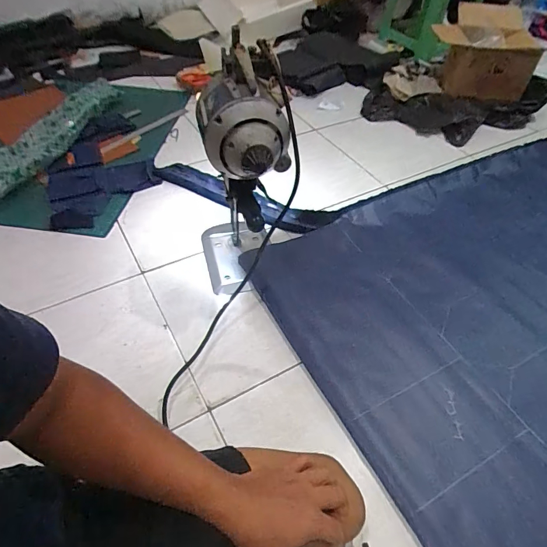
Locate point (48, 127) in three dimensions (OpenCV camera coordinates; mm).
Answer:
(-724, -469, 1255)

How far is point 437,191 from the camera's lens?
1184mm

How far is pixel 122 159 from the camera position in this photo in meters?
1.297

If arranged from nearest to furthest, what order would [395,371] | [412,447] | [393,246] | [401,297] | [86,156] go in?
[412,447] → [395,371] → [401,297] → [393,246] → [86,156]

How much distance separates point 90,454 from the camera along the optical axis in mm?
357

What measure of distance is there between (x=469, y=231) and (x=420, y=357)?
1.548 feet

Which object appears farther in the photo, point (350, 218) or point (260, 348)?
point (350, 218)

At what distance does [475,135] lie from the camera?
4.864 ft

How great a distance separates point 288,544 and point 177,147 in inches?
49.91

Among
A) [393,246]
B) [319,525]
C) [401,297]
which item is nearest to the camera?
[319,525]

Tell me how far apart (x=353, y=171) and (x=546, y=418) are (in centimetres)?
90.4

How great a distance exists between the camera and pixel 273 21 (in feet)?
6.817

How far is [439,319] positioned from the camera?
0.881 metres

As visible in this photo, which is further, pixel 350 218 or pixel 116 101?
pixel 116 101

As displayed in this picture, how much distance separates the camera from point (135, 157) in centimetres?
129.4

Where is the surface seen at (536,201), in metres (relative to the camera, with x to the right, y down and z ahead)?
(0.810, -0.222, 1.205)

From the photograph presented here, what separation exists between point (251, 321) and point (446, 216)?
658mm

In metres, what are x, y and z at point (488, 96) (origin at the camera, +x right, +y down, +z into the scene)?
(0.830, -0.682, 1.504)

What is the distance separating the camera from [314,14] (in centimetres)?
194.5

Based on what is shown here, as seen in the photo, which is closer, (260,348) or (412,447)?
(412,447)

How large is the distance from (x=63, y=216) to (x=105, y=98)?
573 mm

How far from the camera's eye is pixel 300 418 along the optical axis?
754 millimetres

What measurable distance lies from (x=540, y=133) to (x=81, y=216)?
1.692 m
